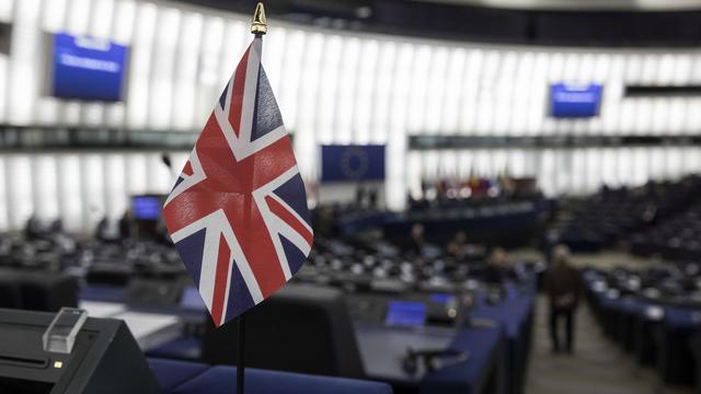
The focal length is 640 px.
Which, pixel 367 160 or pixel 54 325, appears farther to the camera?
pixel 367 160

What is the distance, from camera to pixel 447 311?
3414 mm

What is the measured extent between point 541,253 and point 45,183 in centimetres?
1313

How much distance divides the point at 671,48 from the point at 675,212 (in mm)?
8289

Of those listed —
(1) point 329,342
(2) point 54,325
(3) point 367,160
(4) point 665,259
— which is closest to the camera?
(2) point 54,325

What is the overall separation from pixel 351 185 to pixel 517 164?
32.5 ft

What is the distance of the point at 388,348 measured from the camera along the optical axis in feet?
9.39

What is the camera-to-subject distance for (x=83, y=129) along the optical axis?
1556 cm

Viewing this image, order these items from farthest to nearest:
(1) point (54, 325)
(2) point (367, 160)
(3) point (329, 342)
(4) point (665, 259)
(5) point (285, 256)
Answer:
(2) point (367, 160)
(4) point (665, 259)
(3) point (329, 342)
(5) point (285, 256)
(1) point (54, 325)

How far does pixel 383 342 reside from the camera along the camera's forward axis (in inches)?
118

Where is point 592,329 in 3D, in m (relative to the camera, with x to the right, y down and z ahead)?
(3.42, 1.88, 9.05)

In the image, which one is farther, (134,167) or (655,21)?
(655,21)

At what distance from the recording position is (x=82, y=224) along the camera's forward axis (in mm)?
15656

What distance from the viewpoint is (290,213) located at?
1.49 metres

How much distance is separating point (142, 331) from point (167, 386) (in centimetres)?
124

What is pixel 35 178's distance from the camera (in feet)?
47.9

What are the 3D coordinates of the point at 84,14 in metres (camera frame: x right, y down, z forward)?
(-6.38, -4.38, 15.36)

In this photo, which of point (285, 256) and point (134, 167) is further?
point (134, 167)

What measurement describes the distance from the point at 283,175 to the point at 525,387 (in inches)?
188

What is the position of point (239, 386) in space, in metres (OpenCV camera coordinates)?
(-0.23, 0.39, 1.32)

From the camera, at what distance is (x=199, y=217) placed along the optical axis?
147cm

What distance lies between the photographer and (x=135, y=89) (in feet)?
56.6

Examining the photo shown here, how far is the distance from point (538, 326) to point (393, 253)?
10.9 ft
